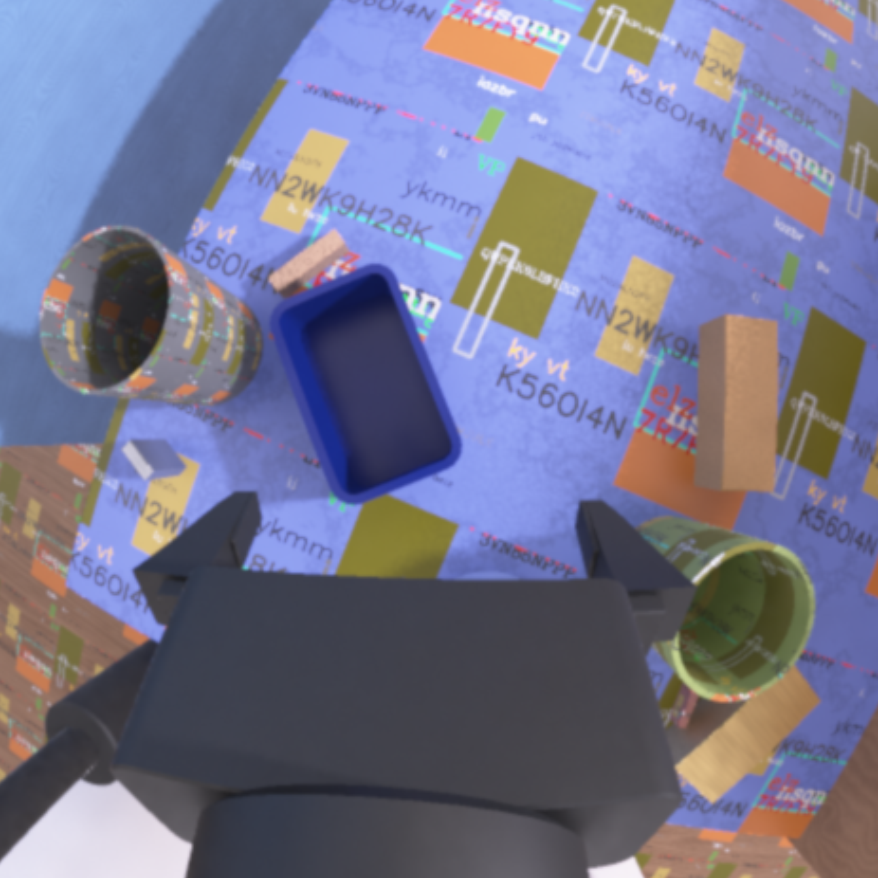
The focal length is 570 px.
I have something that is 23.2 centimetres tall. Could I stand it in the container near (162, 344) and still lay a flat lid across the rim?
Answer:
no
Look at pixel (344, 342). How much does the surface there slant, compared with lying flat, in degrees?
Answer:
approximately 0 degrees
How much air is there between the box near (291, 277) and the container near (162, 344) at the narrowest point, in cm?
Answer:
approximately 2.5 centimetres
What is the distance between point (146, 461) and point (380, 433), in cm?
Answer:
approximately 16.7 centimetres
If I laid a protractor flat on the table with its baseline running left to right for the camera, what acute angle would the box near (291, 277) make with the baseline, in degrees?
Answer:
approximately 36 degrees
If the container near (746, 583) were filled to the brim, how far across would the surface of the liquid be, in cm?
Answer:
approximately 8.7 centimetres
